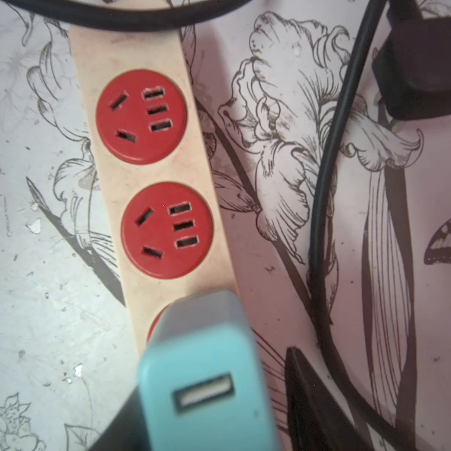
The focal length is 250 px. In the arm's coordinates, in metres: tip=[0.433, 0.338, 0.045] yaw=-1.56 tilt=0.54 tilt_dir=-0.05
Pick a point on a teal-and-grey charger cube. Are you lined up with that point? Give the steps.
Teal-and-grey charger cube: pixel (206, 352)
Going straight down, the gripper lands at: (230, 365)
Gap right in the picture ≈ -0.008 m
Gap up in the picture ≈ 0.020 m
Picture right, in the arm's axes = (cos(yaw), sin(yaw)) = (cos(-1.56), sin(-1.56)) = (0.011, -1.000)
Picture up, in the arm's axes = (-sin(yaw), cos(yaw)) = (1.000, 0.011)
Move = gap right * picture right + gap up * picture up = -0.008 * (0.011, -1.000) + 0.020 * (1.000, 0.011) = (0.020, 0.008) m
Goal = tip + move = (0.433, 0.338) + (0.020, 0.008) = (0.453, 0.346) m
Length of the move = sqrt(0.020^2 + 0.008^2) = 0.022 m
Lined up (within 0.02 m)? 0.022 >= 0.02, so no
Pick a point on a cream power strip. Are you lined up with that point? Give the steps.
Cream power strip: pixel (125, 47)
Going straight down, the gripper lands at: (230, 365)
Gap right in the picture ≈ -0.045 m
Gap up in the picture ≈ 0.118 m
Picture right, in the arm's axes = (cos(yaw), sin(yaw)) = (cos(-1.56), sin(-1.56)) = (0.011, -1.000)
Picture up, in the arm's axes = (-sin(yaw), cos(yaw)) = (1.000, 0.011)
Move = gap right * picture right + gap up * picture up = -0.045 * (0.011, -1.000) + 0.118 * (1.000, 0.011) = (0.118, 0.046) m
Goal = tip + move = (0.433, 0.338) + (0.118, 0.046) = (0.551, 0.384) m
Length of the move = sqrt(0.118^2 + 0.046^2) = 0.127 m
Lined up (within 0.02 m)? 0.127 >= 0.02, so no
